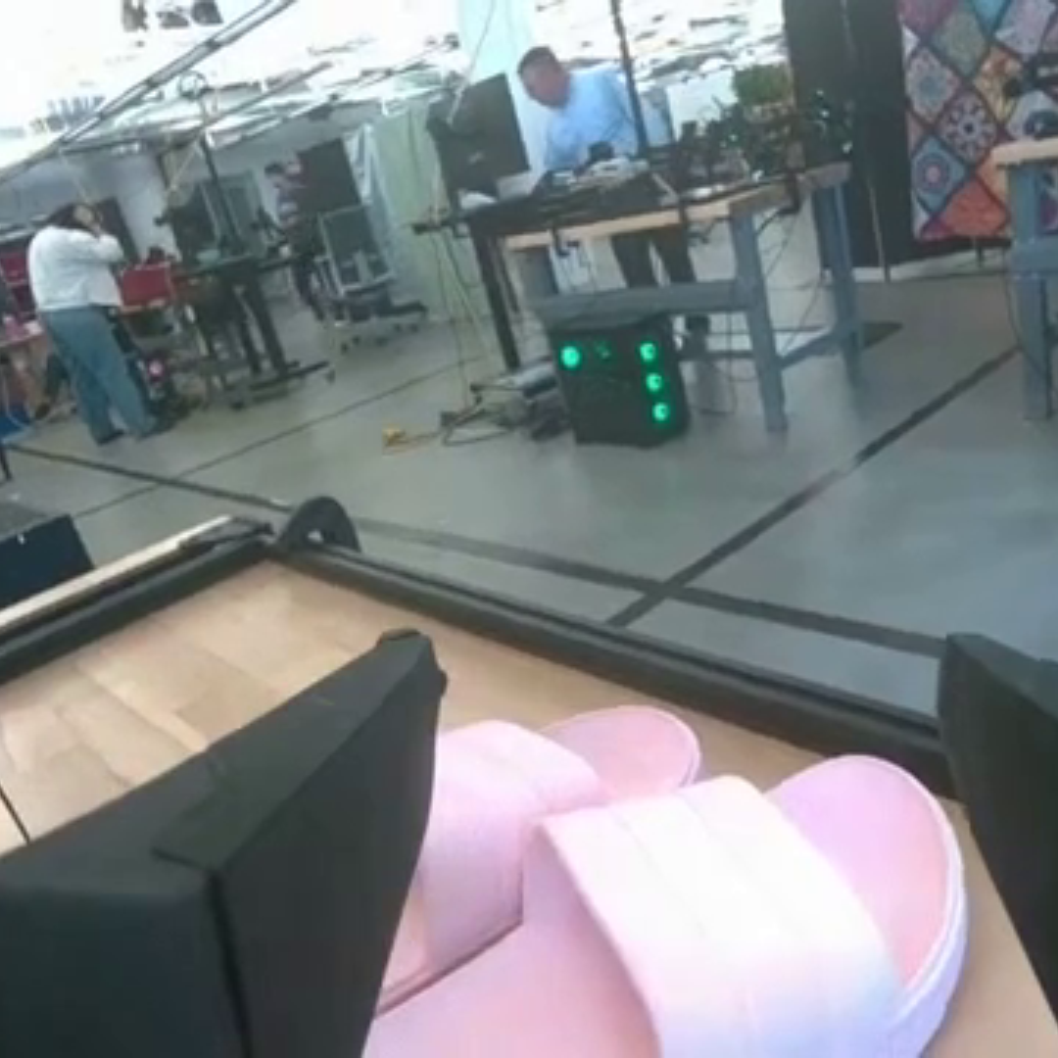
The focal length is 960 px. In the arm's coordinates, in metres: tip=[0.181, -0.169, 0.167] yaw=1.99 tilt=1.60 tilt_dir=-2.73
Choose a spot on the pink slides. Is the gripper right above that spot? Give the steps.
Pink slides: at (706, 886)
Spot straight below the gripper: below the picture
Error right in the picture ≈ -0.013 m
Error up in the picture ≈ 0.114 m
Picture right, in the arm's axes = (cos(yaw), sin(yaw)) = (cos(1.99), sin(1.99)) = (-0.407, 0.913)
Picture up, in the arm's axes = (-sin(yaw), cos(yaw)) = (-0.913, -0.407)
Move = error right × picture right + error up × picture up = -0.013 × (-0.407, 0.913) + 0.114 × (-0.913, -0.407) = (-0.099, -0.058) m
Goal = tip + move = (0.181, -0.169) + (-0.099, -0.058) = (0.082, -0.227) m
Length of the move = √((-0.099)² + (-0.058)²) = 0.115 m
Lined up (within 0.02 m)? 0.115 ≥ 0.02, so no
